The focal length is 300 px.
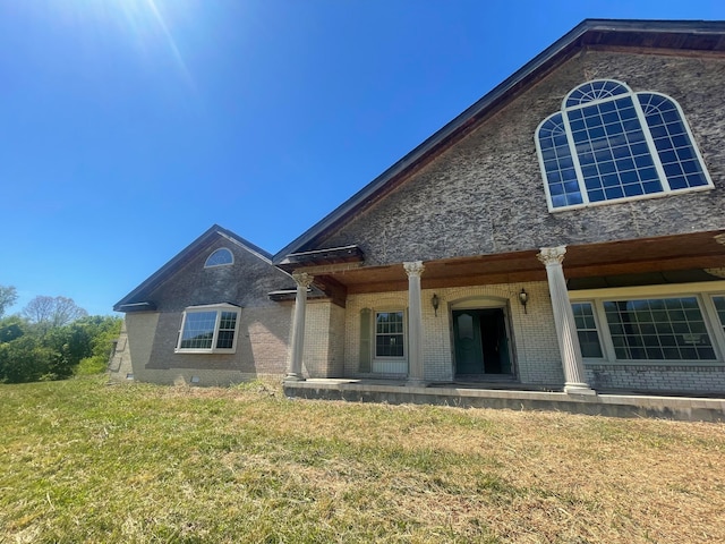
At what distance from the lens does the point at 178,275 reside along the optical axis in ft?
46.4

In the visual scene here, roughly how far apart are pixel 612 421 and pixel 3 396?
1720cm

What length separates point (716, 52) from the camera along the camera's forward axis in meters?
6.59

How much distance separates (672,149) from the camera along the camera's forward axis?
651 centimetres

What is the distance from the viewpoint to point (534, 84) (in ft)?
26.8

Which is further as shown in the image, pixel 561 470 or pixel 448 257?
pixel 448 257

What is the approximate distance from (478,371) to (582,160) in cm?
665

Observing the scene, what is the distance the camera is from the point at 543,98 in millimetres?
8016

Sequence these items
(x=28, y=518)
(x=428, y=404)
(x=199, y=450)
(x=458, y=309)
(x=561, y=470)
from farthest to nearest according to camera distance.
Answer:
1. (x=458, y=309)
2. (x=428, y=404)
3. (x=199, y=450)
4. (x=561, y=470)
5. (x=28, y=518)

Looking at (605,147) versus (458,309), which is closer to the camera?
(605,147)

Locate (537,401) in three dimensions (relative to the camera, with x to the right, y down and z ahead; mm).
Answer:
(3487, 2584, 5988)

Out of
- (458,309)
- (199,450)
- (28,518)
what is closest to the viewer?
(28,518)

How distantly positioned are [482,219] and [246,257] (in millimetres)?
9688

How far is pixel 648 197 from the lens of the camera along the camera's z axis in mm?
6246

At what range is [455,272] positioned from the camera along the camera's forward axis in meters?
9.27

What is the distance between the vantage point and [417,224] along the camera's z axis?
8.06m

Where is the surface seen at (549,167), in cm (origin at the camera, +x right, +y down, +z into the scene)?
(456, -255, 732)

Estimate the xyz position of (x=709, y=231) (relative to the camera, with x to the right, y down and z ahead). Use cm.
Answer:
(669, -78, 579)

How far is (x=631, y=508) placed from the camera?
264 centimetres

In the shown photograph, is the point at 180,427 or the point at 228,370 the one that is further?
the point at 228,370

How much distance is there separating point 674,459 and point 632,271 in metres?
6.10

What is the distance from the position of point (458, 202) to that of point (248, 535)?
748 centimetres

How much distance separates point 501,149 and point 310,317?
25.4ft
